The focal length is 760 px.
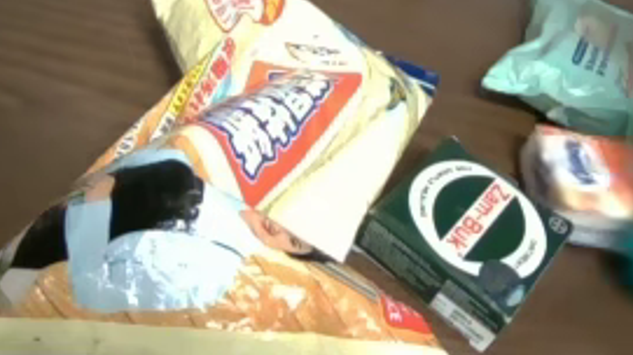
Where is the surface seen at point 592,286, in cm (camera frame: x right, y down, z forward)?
(11.3, 4.4, 32.4)

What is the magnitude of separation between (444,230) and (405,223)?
0.049ft

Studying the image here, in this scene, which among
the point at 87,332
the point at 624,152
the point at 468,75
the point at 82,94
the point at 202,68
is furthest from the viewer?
the point at 468,75

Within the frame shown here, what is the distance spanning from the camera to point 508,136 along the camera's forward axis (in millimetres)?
372

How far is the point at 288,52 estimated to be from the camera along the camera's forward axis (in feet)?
0.890

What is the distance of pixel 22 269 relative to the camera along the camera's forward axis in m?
0.182

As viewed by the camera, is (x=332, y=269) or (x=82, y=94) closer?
(x=332, y=269)

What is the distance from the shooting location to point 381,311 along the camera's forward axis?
0.197 metres

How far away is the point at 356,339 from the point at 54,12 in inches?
9.01

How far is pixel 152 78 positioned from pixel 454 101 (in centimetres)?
14.8

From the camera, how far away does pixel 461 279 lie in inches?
10.89

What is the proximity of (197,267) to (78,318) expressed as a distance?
3.0cm

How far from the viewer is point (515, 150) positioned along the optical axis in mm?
367

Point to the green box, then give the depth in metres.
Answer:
(468,230), 0.288 metres

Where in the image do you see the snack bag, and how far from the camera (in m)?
(227,237), 0.188 m

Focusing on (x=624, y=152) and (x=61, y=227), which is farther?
(x=624, y=152)

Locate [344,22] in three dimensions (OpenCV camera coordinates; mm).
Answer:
(14, -83, 398)

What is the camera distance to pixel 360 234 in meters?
0.293

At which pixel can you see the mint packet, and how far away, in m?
(578,57), 0.384 m

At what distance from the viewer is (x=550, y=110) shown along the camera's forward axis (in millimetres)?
383
